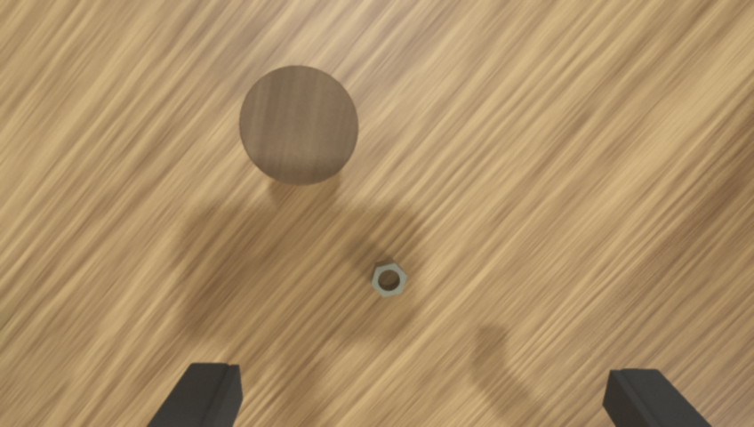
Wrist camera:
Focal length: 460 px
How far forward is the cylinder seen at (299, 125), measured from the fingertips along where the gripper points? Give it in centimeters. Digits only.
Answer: 1.7
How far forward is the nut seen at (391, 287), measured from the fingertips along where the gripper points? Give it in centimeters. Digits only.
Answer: 8.4
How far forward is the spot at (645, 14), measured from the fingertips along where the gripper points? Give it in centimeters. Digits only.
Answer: 11.3
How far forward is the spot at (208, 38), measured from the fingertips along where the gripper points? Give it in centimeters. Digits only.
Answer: 9.5
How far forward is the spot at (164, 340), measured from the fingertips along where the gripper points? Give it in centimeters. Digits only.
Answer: 7.6
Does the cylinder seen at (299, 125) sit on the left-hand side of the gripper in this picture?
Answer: yes
